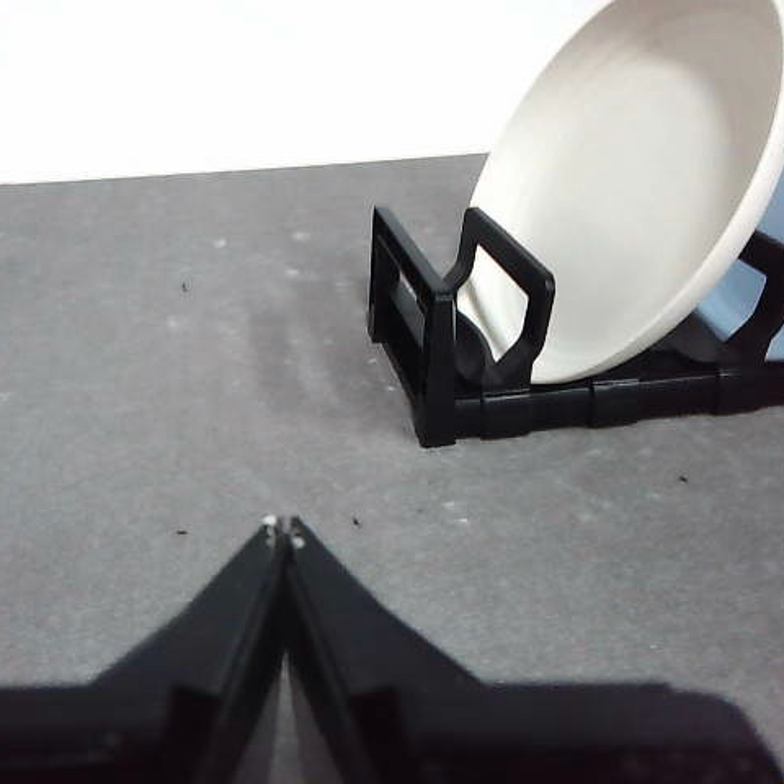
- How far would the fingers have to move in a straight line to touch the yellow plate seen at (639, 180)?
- I estimate 12.2 inches.
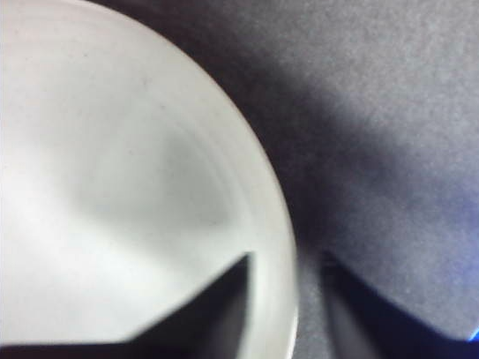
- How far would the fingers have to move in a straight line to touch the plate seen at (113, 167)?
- I estimate 3.0 inches.
